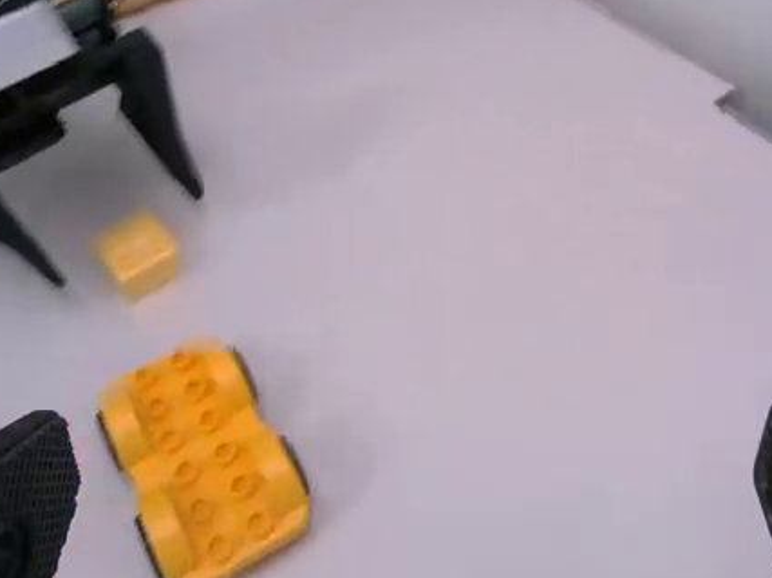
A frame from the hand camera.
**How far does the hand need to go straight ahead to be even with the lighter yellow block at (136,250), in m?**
That'd be 0.231 m.

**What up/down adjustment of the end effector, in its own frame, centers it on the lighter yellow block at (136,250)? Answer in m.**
Move 0.108 m down.

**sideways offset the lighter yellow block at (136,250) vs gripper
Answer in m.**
Something like 0.137 m left.

